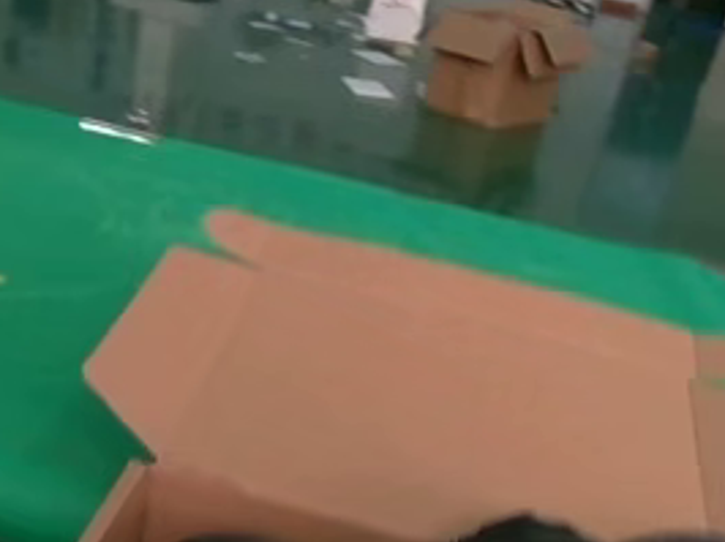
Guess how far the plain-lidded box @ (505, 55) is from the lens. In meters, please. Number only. 3.779
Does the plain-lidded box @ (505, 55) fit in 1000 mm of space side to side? yes
